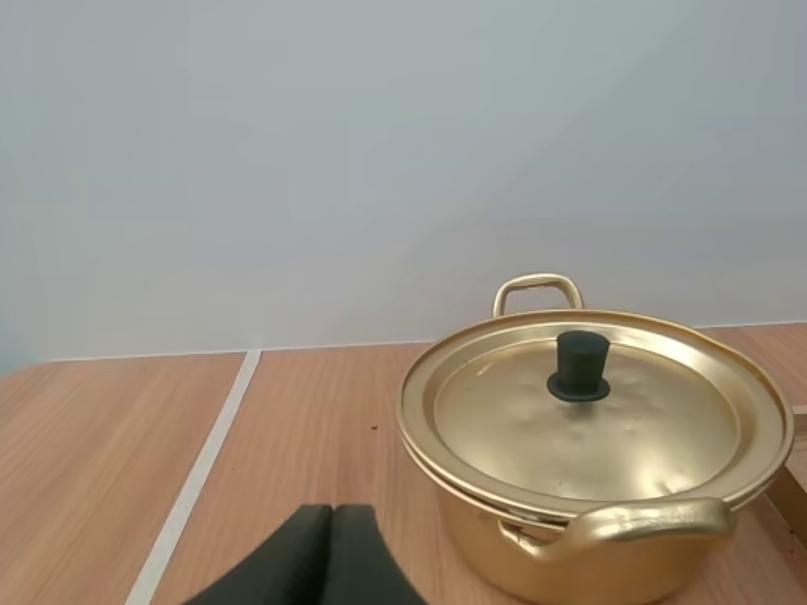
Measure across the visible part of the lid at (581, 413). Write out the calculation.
Real span ~ 16.9 cm
Edge pixels: (427, 350), (763, 487)
Apparent span = sqrt((763 - 427)**2 + (487 - 350)**2) = 363 px
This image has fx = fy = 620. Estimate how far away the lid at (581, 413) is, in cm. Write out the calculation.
Distance from the camera = focal length * real span / apparent span = 620 * 16.9 / 363 = 28.9 cm
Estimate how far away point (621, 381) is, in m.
0.28
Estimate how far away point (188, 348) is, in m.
0.51
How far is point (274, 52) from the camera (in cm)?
39.3
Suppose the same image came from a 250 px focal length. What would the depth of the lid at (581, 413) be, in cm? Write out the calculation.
Distance from the camera = focal length * real span / apparent span = 250 * 16.9 / 363 = 11.6 cm
